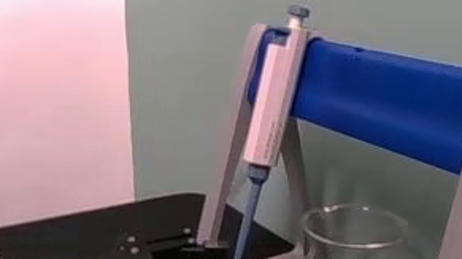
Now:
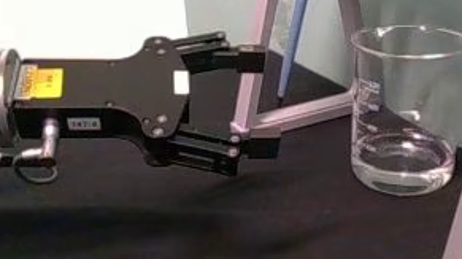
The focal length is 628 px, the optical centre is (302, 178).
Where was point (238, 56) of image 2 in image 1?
[204, 251]
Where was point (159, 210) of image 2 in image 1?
out of view
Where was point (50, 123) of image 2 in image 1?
out of view
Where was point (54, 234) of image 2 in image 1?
out of view
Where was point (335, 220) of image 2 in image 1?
out of view
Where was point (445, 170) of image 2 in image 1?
out of view
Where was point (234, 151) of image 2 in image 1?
out of view
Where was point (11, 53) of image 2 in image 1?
out of view
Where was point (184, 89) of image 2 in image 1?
out of view
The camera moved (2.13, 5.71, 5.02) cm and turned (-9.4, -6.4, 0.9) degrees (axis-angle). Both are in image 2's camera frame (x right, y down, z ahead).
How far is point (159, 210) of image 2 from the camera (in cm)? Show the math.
Match in image 1: out of view, so can't triangulate
Depth ≈ 48.4 cm
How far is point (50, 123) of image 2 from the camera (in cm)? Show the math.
Match in image 1: out of view, so can't triangulate
Depth ≈ 34.4 cm
